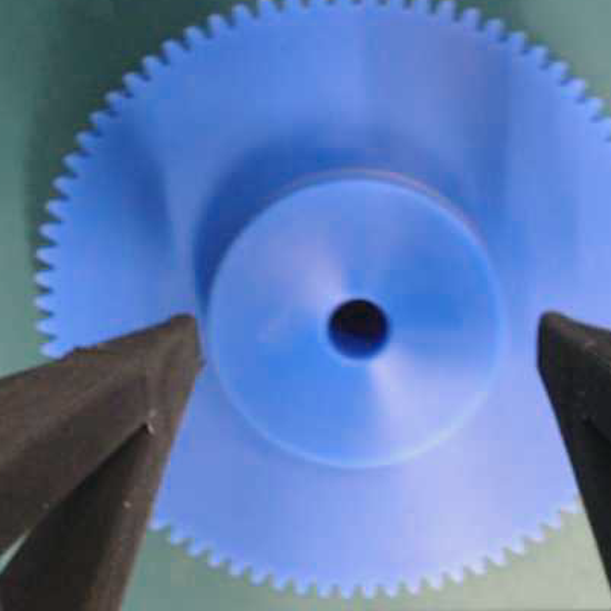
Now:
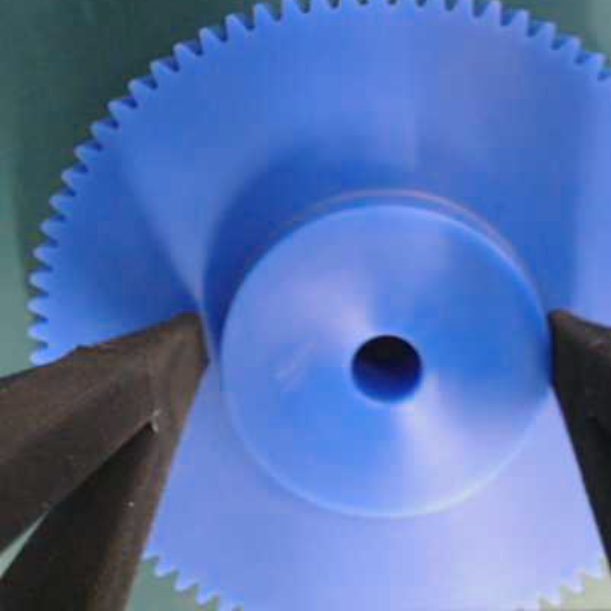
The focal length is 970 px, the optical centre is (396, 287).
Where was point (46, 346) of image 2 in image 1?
[52, 315]
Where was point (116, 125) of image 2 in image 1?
[114, 114]
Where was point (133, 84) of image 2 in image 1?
[127, 77]
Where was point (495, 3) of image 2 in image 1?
[449, 2]
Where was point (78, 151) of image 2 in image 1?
[79, 138]
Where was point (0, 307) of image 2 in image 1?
[9, 282]
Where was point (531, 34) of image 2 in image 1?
[480, 29]
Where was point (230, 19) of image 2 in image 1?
[213, 18]
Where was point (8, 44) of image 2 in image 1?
[17, 44]
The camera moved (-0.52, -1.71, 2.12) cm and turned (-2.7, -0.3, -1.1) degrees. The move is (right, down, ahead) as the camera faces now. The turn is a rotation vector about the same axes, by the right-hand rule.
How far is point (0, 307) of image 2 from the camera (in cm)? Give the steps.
Same point in image 1: (9, 282)
Lens distortion: small
Without the rotation = (9, 282) rotated by (2.7, 0.3, 1.1) degrees = (15, 229)
Shift in y = 229 - 307 = -78 px
Pixels from centre = 229 - 287 = -58 px
Depth = (focal length · move down - pixels from centre · move ahead) / shift = (970 · (-1.71) - (-58) · 2.12) / (-78) = (-1658.7 - (-122.96)) / (-78) = -1535.74 / (-78) = 19.7 cm
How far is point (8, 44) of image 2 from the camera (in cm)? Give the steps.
Same point in image 1: (17, 44)
Lens distortion: small
Without the rotation = (17, 44) rotated by (2.7, 0.3, 1.1) degrees = (23, -12)
Shift in y = -12 - 44 = -56 px
Pixels from centre = -12 - 287 = -299 px
Depth = (focal length · move down - pixels from centre · move ahead) / shift = (970 · (-1.71) - (-299) · 2.12) / (-56) = (-1658.7 - (-633.88)) / (-56) = -1024.82 / (-56) = 18.3 cm
